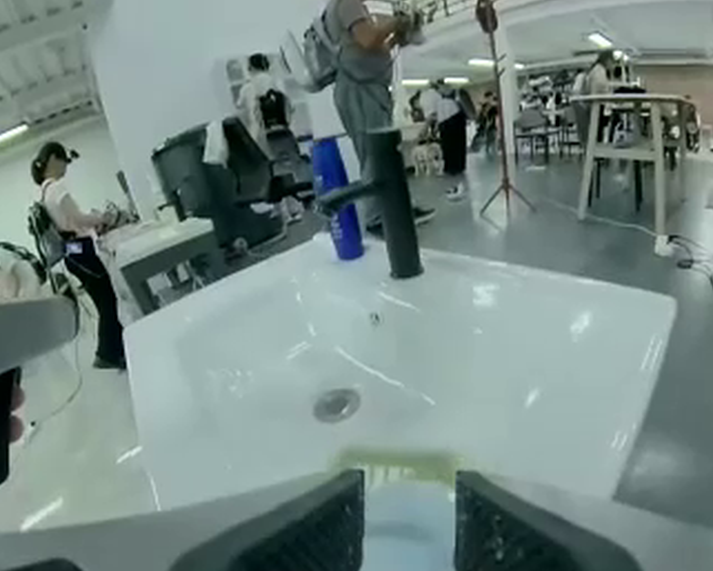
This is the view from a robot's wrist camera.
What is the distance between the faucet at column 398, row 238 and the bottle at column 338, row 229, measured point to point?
Approx. 13.5 centimetres
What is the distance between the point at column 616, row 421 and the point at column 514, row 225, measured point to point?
Approx. 217.0 centimetres
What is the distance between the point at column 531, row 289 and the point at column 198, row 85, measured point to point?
Approx. 383.2 centimetres
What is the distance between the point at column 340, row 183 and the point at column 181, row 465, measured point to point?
Approx. 39.0 centimetres
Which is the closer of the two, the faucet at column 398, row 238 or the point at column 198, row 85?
The faucet at column 398, row 238
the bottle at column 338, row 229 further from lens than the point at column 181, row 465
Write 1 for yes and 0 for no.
1
